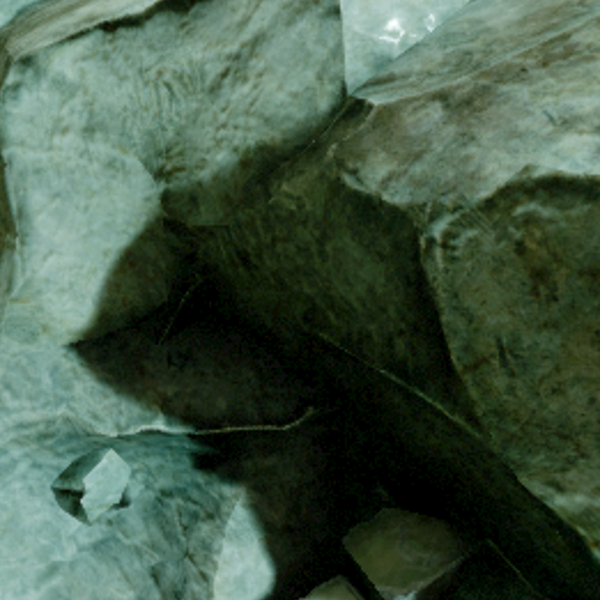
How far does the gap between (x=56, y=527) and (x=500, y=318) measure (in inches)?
74.1

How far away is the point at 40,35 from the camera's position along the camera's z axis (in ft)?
8.54

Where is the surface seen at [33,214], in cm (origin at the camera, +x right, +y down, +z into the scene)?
(-101, -32, 264)

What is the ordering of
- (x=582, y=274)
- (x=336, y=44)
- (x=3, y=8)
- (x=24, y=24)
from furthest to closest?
(x=3, y=8), (x=24, y=24), (x=336, y=44), (x=582, y=274)

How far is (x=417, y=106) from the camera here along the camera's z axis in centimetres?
217

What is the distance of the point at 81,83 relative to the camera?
99.4 inches

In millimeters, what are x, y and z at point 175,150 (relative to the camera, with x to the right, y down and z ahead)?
(-448, -522, 2537)

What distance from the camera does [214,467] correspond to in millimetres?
2721

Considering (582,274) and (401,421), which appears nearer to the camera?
(582,274)

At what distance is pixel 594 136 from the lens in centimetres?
191

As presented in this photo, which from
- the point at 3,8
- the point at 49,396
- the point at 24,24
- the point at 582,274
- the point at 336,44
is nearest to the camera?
the point at 582,274

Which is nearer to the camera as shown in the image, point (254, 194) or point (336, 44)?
point (336, 44)

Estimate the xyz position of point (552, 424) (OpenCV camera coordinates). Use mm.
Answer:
(614, 318, 2053)

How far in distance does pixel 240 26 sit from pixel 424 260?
998 millimetres

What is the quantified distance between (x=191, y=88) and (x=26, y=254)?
0.89m

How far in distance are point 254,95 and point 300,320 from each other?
0.76 metres

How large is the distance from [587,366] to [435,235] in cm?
48

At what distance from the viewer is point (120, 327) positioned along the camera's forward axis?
2.80 metres

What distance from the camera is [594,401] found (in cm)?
199

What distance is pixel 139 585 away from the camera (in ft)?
8.99

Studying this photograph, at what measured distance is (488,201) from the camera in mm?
1965

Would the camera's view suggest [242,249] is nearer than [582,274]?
No

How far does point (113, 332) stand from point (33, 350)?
0.33 m
